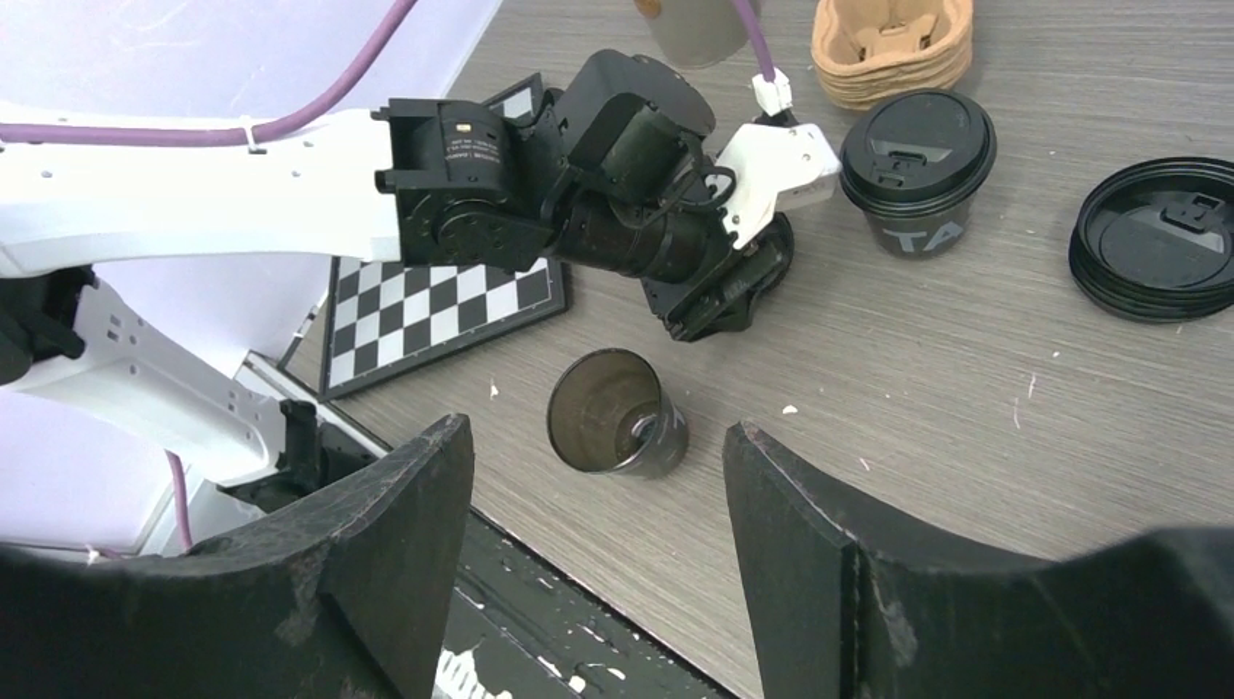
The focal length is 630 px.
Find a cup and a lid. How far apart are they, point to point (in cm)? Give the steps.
Cup: pixel (918, 149), depth ~ 38.1 cm
Lid: pixel (1154, 226), depth ~ 36.5 cm
Difference across the image ~ 14.1 cm
Depth difference = 38.1 - 36.5 = 1.6 cm
Straight-line distance = sqrt(difference across the image**2 + depth difference**2) = sqrt(14.1**2 + 1.6**2) = 14.2 cm
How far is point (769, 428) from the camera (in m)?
0.468
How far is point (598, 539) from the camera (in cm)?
49.9
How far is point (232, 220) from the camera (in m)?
0.284
